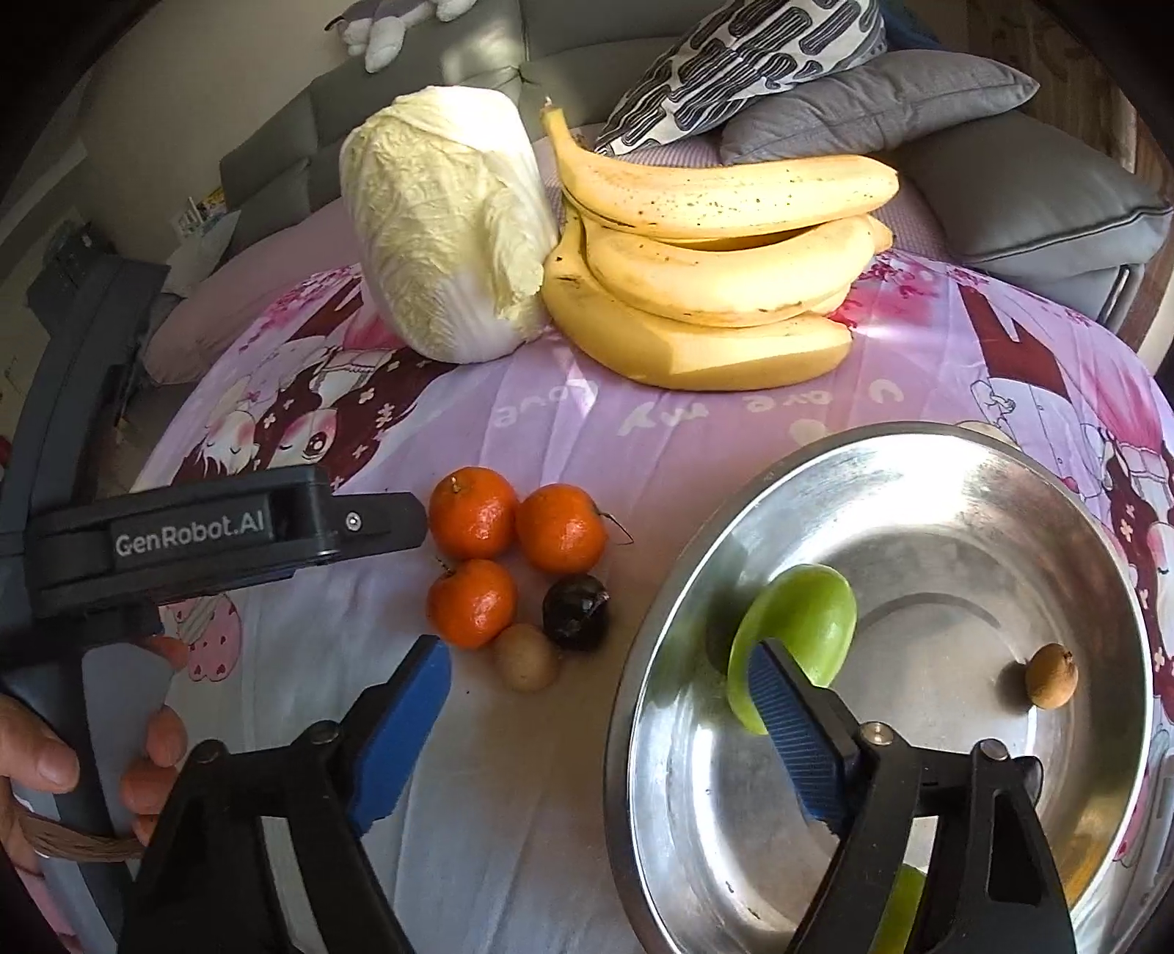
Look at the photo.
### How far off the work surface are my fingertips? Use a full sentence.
The tool tip's height over the work surface is 3.4 cm.

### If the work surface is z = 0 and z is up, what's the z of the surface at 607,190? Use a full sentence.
Relative to the work surface, the height of the surface at 607,190 is 9.4 cm.

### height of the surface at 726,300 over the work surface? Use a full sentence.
Measured up from the work surface, the surface at 726,300 is at 4.5 cm.

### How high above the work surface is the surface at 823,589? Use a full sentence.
Relative to the work surface, the height of the surface at 823,589 is 3.1 cm.

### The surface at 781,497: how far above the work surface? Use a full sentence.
Measured up from the work surface, the surface at 781,497 is at 2.7 cm.

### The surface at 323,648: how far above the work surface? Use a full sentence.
Measured up from the work surface, the surface at 323,648 is at 0.0 cm.

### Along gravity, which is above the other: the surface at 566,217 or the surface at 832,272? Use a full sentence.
Of the surface at 566,217 and the surface at 832,272, the surface at 566,217 is higher.

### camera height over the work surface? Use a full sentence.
The lens's height over the work surface is 16.2 cm.

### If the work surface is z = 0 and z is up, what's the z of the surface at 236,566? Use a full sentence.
Relative to the work surface, the height of the surface at 236,566 is 11.1 cm.

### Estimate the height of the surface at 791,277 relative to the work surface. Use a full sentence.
Measured up from the work surface, the surface at 791,277 is at 5.1 cm.

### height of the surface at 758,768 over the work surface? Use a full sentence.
Relative to the work surface, the height of the surface at 758,768 is 0.0 cm.

